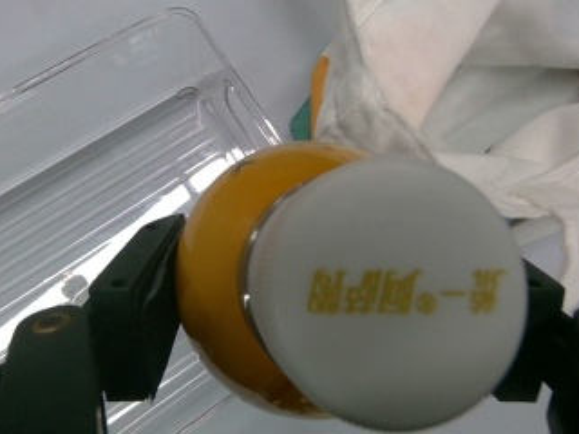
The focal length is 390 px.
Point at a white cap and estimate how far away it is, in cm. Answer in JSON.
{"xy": [386, 284], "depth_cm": 5.0}
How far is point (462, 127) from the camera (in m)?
0.273
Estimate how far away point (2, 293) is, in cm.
22.3
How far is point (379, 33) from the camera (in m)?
0.192
